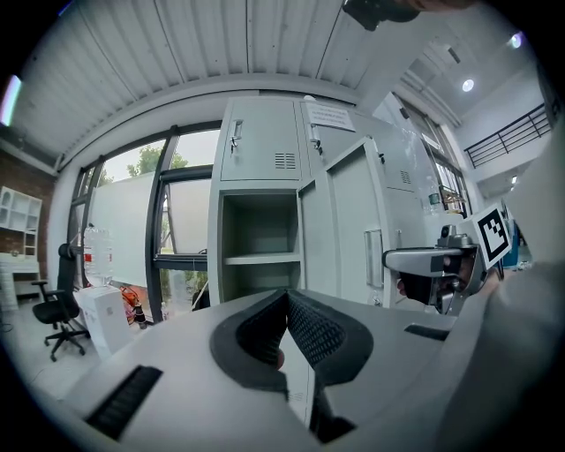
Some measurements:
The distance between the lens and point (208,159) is 47.4 in.
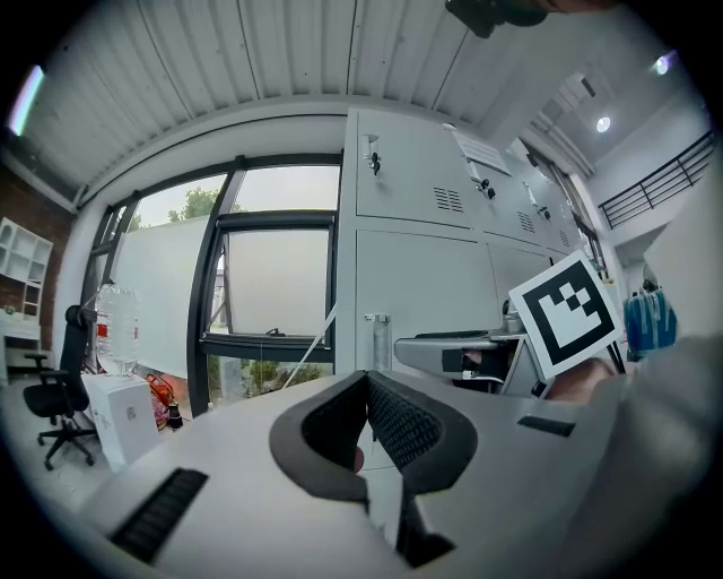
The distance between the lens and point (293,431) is 1.9 in.
